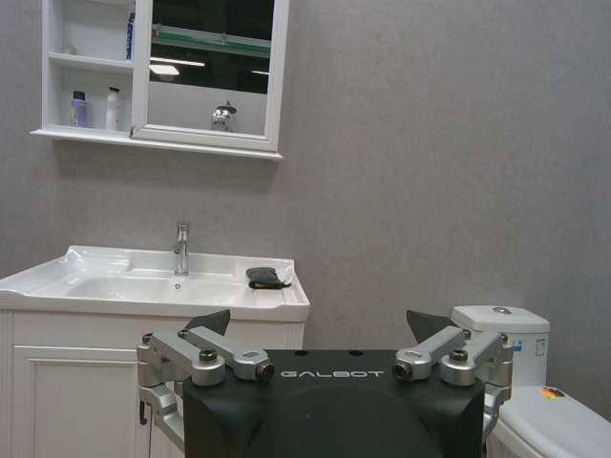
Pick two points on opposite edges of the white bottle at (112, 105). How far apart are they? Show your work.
Real size ≈ 13.0 cm
Edge pixels: (112, 87), (112, 130)
Size in the image = 130 − 87 = 43 px
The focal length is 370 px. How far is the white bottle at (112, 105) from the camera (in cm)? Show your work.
Distance = focal length × real size ÷ size in the image = 370 × 13.0 ÷ 43 = 111.9 cm
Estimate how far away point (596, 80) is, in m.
1.30
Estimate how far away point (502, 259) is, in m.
1.36
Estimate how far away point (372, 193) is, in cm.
129.6
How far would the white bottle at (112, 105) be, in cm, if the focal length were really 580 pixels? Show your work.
Distance = focal length × real size ÷ size in the image = 580 × 13.0 ÷ 43 = 175.3 cm
